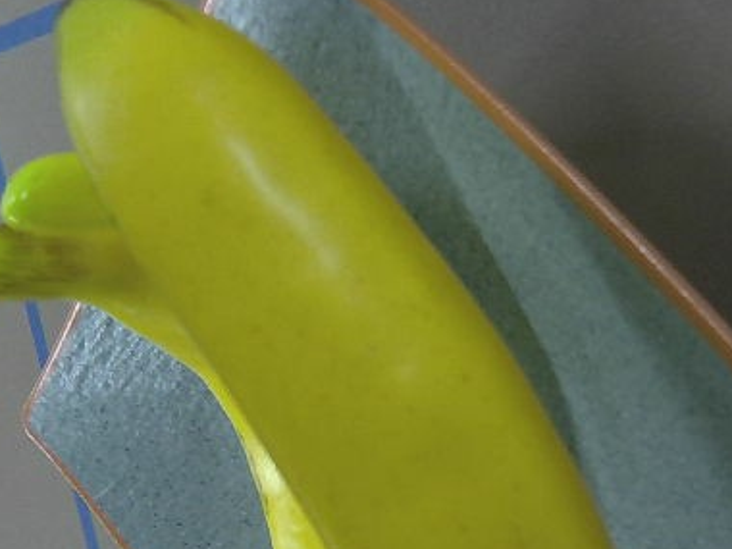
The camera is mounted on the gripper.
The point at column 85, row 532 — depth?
45.6 cm.
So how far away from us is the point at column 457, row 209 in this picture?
20.2 cm.
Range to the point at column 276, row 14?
20.5 cm.
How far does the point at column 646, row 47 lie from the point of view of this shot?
21.1 cm.
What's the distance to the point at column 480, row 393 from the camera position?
12.7 cm.
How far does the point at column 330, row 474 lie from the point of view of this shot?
12.8 cm.
